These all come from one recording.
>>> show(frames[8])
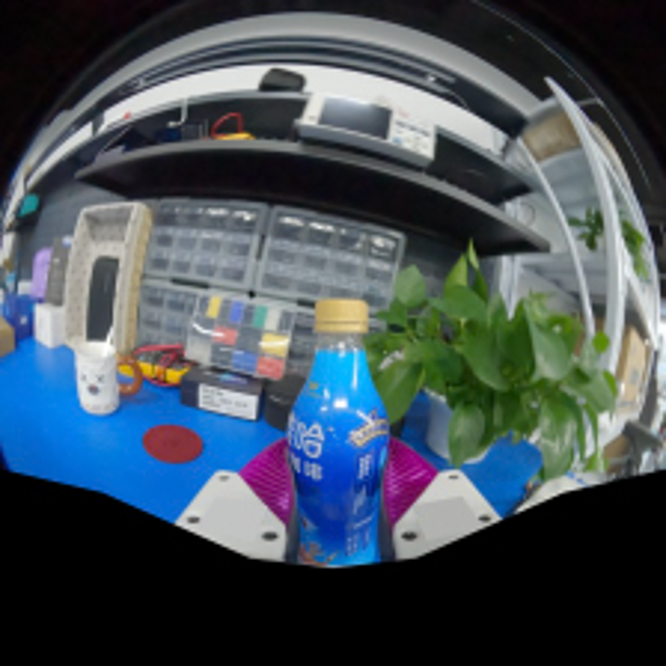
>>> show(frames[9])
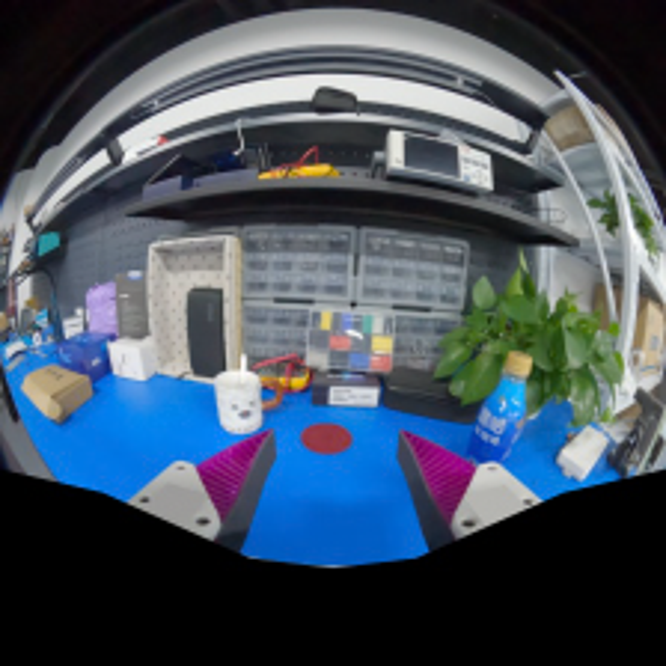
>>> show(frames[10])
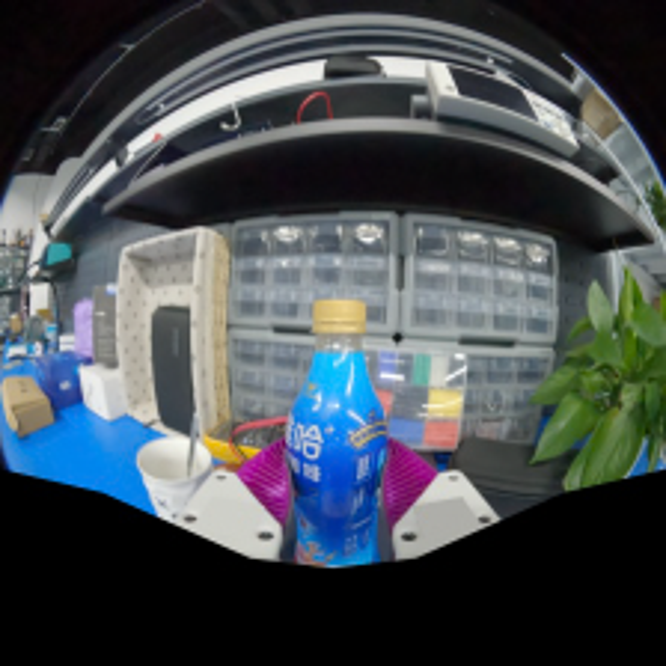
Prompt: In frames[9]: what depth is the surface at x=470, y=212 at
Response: 467 mm.

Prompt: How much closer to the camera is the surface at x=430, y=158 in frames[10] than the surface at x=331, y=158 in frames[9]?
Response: 378 mm.

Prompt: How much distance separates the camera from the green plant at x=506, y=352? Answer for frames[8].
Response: 225 mm.

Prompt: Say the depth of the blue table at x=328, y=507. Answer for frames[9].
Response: 280 mm.

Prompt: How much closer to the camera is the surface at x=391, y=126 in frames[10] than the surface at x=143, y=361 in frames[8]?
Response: 195 mm.

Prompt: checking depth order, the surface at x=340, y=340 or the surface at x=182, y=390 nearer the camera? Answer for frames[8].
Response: The surface at x=340, y=340.

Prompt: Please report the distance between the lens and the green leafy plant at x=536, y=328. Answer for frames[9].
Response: 336 mm.

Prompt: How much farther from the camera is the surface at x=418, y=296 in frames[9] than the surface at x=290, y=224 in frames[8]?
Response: 129 mm.

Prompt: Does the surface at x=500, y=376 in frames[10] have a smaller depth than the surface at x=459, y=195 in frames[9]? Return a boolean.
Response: True

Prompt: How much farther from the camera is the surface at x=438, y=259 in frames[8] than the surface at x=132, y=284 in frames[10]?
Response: 281 mm.

